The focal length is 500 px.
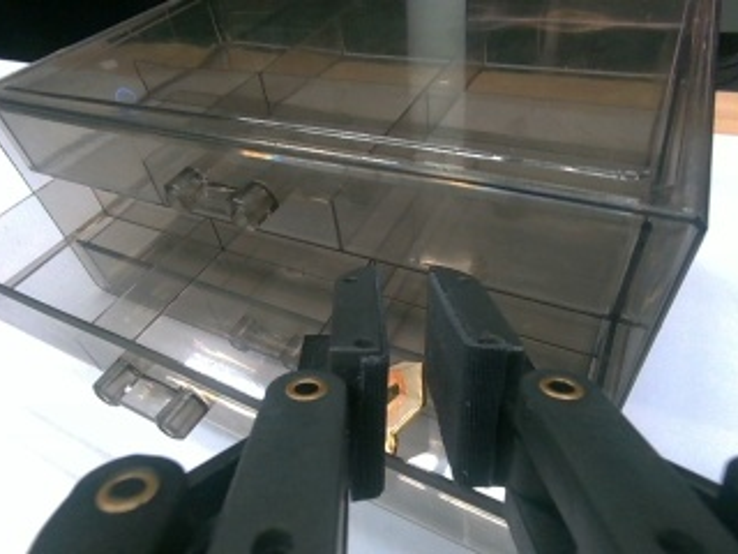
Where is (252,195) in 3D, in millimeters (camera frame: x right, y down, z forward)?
(-32, -22, 136)

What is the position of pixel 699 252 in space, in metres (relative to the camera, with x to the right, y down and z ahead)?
(0.148, -0.011, 0.230)

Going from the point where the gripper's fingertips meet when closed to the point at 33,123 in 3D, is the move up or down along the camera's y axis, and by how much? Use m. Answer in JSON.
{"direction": "up", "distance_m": 0.060}

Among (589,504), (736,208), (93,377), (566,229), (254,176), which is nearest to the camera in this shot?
(589,504)

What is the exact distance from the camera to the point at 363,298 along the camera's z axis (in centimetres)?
9.0

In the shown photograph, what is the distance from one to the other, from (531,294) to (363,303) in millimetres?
39

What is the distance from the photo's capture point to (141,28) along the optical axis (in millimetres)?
221

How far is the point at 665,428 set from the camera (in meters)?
0.172

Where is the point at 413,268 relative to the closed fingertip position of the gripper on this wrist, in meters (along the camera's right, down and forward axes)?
(0.007, -0.008, 0.007)

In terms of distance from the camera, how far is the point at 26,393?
0.678 ft

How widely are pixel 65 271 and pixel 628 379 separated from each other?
212 mm

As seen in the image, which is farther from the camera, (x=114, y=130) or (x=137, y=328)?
(x=137, y=328)

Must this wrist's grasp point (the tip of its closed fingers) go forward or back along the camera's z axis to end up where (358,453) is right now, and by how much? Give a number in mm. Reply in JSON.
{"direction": "back", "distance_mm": 40}

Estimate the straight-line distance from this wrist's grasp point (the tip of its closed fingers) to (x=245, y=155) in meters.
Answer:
0.058

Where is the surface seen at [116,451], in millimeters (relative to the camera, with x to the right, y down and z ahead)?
(-95, 65, 183)

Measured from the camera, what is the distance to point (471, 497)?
7.6cm

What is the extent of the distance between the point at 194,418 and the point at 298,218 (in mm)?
59

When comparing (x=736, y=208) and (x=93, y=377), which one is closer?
(x=93, y=377)

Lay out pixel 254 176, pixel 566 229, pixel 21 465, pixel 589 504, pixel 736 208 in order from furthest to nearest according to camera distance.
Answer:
pixel 736 208
pixel 21 465
pixel 254 176
pixel 566 229
pixel 589 504

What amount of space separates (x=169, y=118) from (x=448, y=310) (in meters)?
0.108

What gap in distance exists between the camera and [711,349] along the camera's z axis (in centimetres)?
19.3

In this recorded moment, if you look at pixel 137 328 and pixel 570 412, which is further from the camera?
pixel 137 328

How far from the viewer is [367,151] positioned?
120 mm

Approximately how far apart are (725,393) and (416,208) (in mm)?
140

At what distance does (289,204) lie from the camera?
13.7 cm

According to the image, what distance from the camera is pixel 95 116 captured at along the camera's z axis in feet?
0.502

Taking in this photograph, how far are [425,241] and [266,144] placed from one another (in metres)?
0.049
